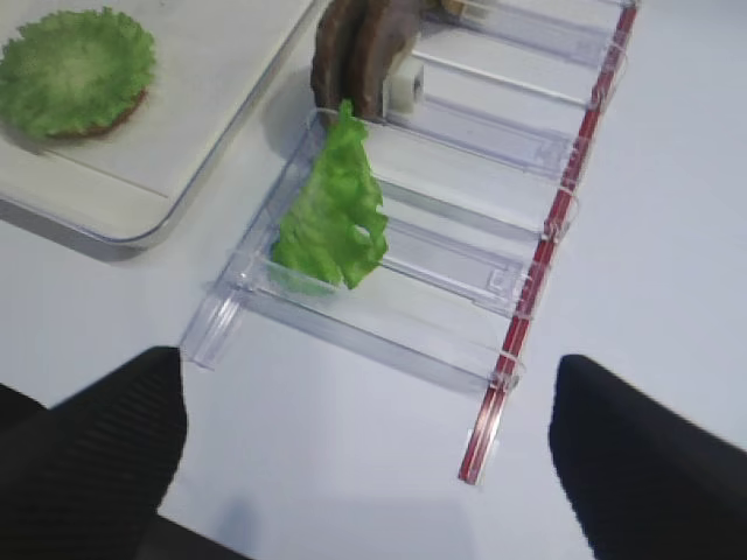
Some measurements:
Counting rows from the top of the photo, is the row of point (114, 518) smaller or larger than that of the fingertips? larger
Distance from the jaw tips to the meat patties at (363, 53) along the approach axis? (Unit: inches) 9.7 inches
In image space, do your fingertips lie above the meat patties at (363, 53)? no
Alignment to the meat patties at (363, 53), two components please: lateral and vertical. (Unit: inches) left by 0.2 inches / up by 2.3 inches
